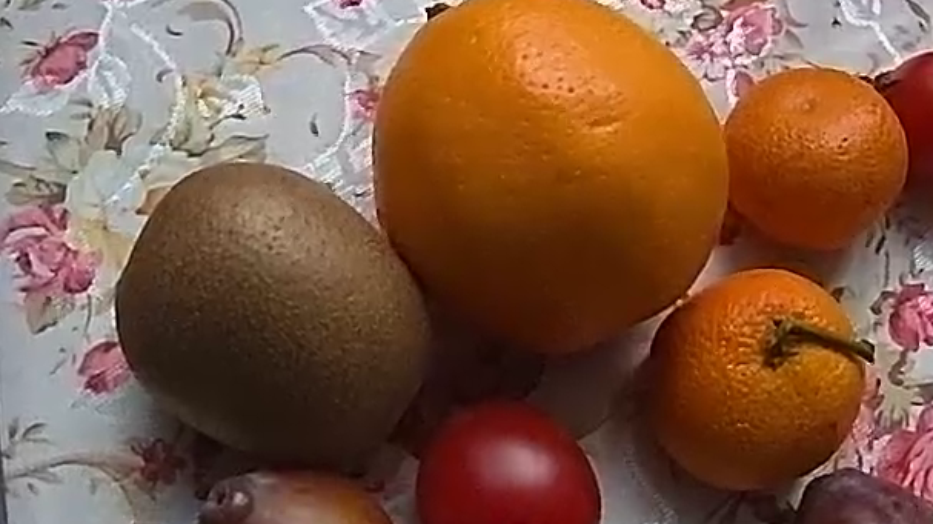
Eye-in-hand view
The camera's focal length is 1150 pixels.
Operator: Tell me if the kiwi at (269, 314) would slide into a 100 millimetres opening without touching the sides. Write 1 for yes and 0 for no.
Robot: 1
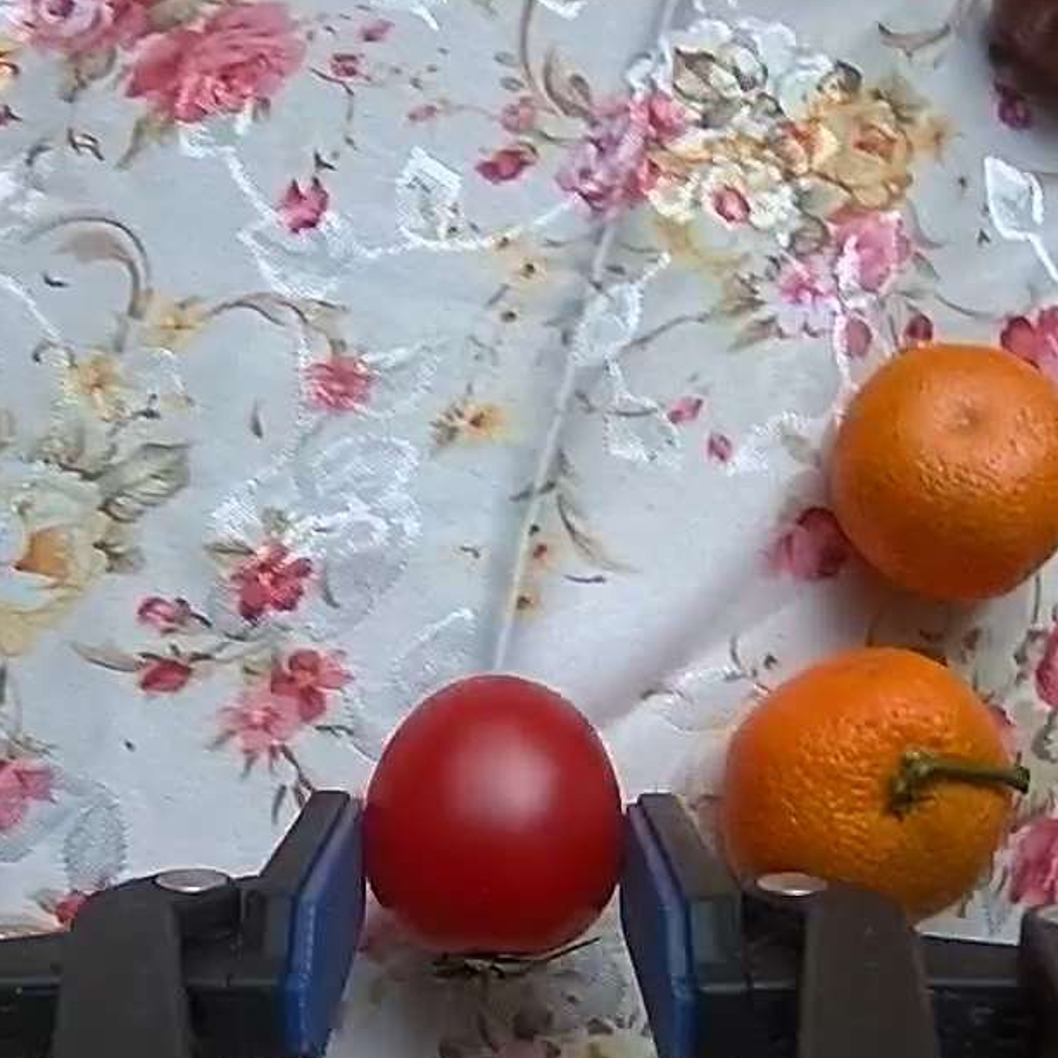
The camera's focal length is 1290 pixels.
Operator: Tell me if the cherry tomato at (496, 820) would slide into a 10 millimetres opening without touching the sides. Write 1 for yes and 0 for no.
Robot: 0
